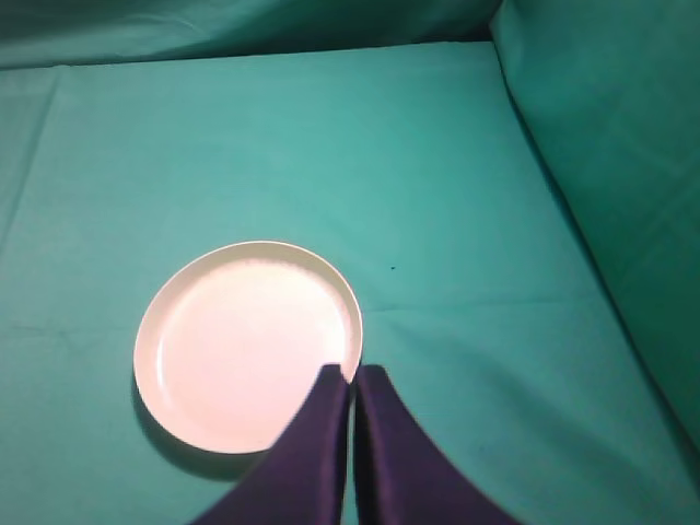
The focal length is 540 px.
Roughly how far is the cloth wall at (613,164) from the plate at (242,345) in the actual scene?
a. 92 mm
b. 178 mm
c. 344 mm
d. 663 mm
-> c
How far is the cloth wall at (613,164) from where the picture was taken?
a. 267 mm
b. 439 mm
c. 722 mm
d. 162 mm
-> b
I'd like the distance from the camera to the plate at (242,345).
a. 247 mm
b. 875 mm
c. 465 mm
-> c
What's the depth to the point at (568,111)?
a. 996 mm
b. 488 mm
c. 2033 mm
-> b
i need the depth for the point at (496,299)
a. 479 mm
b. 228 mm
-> a
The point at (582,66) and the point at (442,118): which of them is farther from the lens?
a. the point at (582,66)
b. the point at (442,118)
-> b
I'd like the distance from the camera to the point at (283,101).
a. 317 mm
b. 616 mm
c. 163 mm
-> b
